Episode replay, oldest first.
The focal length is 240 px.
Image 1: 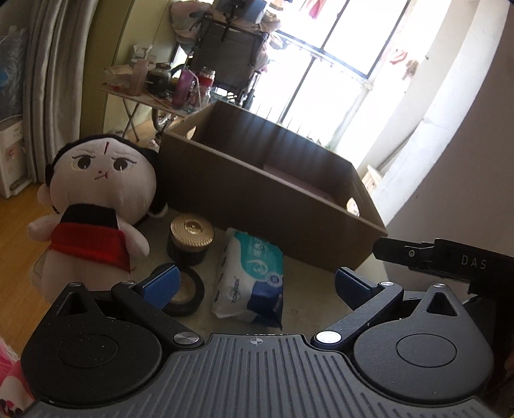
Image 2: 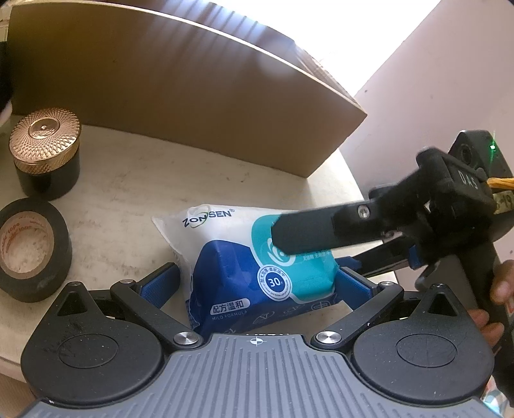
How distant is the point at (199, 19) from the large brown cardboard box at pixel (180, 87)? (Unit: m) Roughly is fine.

It comes to 0.25 metres.

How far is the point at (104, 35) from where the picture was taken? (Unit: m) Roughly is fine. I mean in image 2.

Somewhere near 0.12 metres.

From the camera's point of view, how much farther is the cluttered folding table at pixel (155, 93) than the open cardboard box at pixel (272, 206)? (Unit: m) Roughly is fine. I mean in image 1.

That's about 0.55 metres.

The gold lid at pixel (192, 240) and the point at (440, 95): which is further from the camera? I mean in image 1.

It's the point at (440, 95).

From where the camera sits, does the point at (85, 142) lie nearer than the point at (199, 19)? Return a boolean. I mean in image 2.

True

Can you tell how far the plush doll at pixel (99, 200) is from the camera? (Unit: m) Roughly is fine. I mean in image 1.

Maybe 0.21 metres.

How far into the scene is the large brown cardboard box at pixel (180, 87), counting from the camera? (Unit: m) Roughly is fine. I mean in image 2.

Close to 0.17 metres.

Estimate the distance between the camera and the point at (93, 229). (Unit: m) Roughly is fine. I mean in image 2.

Somewhere near 0.14 metres.

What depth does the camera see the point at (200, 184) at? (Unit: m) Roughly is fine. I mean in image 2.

Maybe 0.22 metres.

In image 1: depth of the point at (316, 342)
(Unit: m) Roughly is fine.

The camera is 0.06 metres from the point at (316, 342).

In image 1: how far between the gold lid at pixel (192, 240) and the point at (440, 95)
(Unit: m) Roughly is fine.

That's roughly 1.03 metres.

